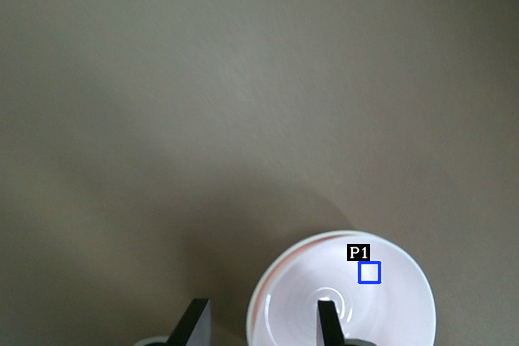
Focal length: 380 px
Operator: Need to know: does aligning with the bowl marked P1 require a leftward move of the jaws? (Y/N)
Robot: N.
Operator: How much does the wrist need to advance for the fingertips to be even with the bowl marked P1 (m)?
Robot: About 0.083 m.
